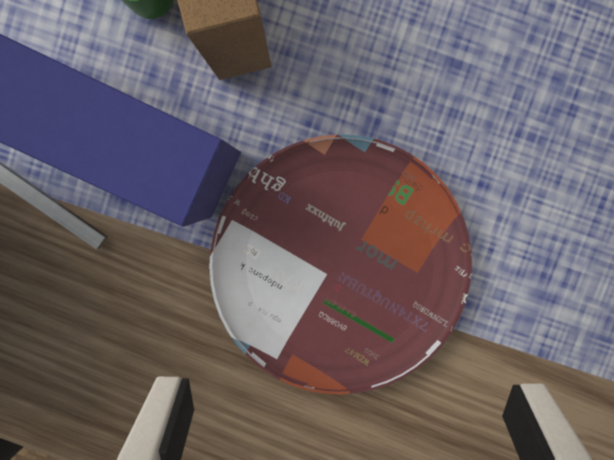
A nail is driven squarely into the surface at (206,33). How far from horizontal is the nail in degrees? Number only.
1
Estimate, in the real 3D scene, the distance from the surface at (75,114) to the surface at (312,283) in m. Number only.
0.155
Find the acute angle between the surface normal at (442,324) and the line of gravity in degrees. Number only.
28
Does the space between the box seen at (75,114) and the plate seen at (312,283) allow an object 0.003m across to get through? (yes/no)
yes
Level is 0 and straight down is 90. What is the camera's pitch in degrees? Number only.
85
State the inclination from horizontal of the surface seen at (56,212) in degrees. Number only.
0
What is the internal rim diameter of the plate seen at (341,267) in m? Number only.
0.151
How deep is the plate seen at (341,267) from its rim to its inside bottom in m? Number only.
0.009
